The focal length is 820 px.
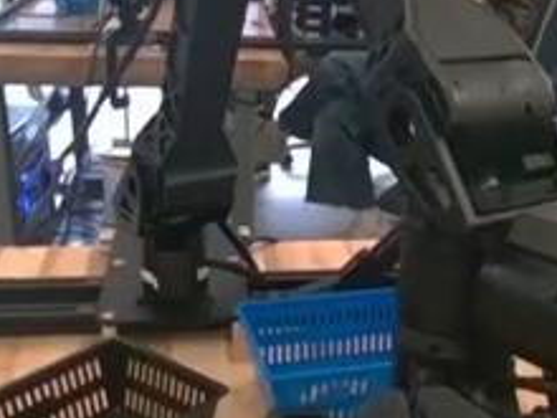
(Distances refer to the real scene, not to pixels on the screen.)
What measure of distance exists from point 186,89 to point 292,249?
29.6cm

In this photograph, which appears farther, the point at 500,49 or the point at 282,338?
the point at 282,338

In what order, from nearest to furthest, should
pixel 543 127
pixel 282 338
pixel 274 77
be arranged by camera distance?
1. pixel 543 127
2. pixel 282 338
3. pixel 274 77

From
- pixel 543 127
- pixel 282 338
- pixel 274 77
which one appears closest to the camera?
pixel 543 127

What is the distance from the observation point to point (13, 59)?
1.87 m

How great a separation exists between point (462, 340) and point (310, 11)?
2163 mm

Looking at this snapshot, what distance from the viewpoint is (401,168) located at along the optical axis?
1.181 ft

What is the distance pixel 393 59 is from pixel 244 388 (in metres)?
0.33

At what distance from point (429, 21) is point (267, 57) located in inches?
64.27

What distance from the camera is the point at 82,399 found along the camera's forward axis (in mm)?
563

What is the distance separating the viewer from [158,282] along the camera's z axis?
27.50 inches

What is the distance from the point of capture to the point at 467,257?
1.170ft

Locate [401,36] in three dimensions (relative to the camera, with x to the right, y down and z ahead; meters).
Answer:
(0.055, -0.075, 0.365)

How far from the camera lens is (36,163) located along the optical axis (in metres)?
2.40

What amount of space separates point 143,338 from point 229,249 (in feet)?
0.41

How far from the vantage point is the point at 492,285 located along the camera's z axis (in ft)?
1.12

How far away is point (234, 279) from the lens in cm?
74.6

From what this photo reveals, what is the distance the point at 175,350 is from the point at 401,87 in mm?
375

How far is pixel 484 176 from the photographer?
0.35 metres

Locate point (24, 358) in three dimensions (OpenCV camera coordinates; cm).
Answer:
(-20.0, 11.9, 65.8)

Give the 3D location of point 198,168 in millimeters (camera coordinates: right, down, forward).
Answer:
(-60, -30, 648)

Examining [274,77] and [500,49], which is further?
[274,77]
